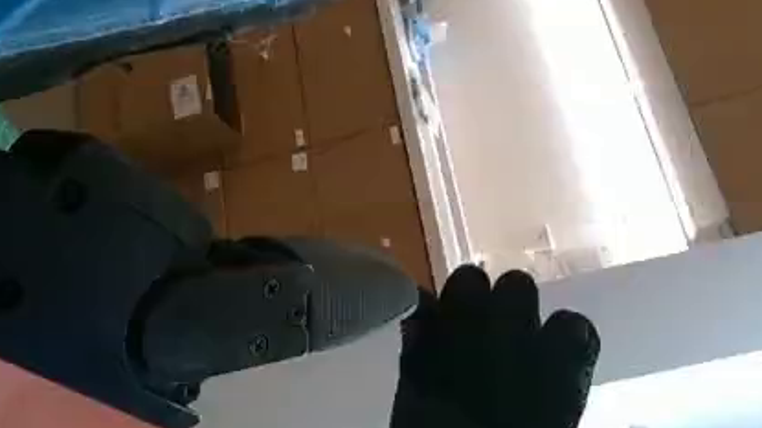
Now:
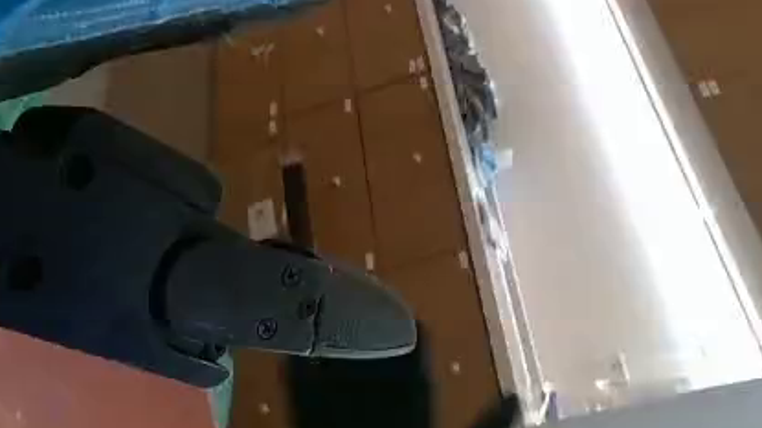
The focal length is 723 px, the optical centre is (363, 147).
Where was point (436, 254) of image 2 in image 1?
[366, 130]
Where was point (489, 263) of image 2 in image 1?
[420, 138]
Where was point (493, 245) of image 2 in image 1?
[425, 120]
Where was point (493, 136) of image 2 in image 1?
[427, 8]
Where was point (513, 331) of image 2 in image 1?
[444, 205]
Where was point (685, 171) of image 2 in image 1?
[618, 45]
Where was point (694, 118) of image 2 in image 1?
out of view
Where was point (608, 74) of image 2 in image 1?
out of view
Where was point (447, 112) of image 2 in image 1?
out of view
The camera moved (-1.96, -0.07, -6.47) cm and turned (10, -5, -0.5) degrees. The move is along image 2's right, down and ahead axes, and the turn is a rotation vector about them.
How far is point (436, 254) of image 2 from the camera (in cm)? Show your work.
Match in image 1: (366, 130)
Lens distortion: small
Without the rotation = (366, 130) rotated by (-10, 5, 0.5) degrees = (429, 258)
Parallax in x = 429 - 436 = -7 px, too small to triangulate
Depth by eye ≈ 194.6 cm
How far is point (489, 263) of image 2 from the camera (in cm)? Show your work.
Match in image 1: (420, 138)
Lens distortion: small
Without the rotation = (420, 138) rotated by (-10, 5, 0.5) degrees = (485, 267)
Parallax in x = 485 - 489 = -4 px, too small to triangulate
Depth by eye ≈ 188.8 cm
